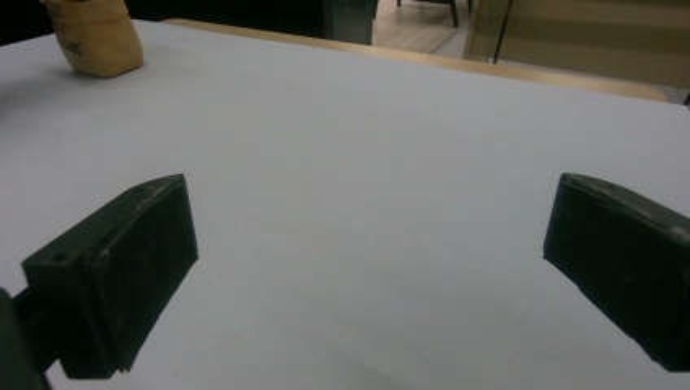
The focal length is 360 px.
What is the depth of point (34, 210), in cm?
22.5
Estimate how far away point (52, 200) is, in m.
0.232
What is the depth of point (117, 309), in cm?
6.1
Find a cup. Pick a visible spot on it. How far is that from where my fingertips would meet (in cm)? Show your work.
Where the fingertips would meet: pixel (372, 215), depth ≈ 11.2 cm
Cup: pixel (91, 36), depth ≈ 36.8 cm
Ahead = object depth - fingertip depth = 36.8 - 11.2 = 25.6 cm
Right of the fingertips ≈ -27.4 cm
Down from the fingertips ≈ -17.3 cm
Total distance = sqrt(ahead^2 + right^2 + down^2) = sqrt(25.6^2 + (-27.4)^2 + (-17.3)^2) = 41.3 cm
